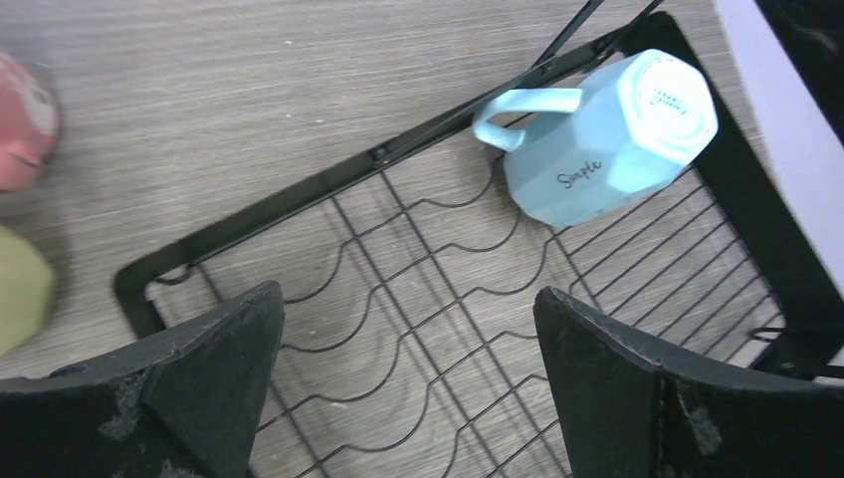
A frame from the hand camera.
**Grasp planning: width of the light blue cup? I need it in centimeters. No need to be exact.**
About 7cm across.

